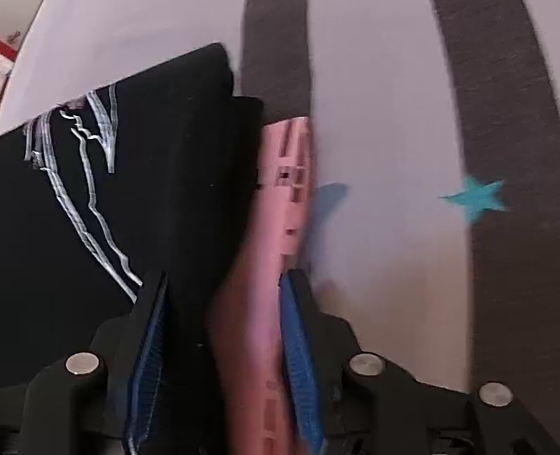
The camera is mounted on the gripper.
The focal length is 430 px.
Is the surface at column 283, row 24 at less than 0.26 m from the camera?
Yes.
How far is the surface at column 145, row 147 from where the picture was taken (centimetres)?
Roughly 14.4 cm.
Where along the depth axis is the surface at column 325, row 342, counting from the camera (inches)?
Depth: 3.5 in.
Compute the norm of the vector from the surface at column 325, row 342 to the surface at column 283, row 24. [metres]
My estimate is 0.166 m.
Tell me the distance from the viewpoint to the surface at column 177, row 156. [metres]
It's 0.137 m away.
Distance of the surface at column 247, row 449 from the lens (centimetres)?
Looks like 12.4 cm.
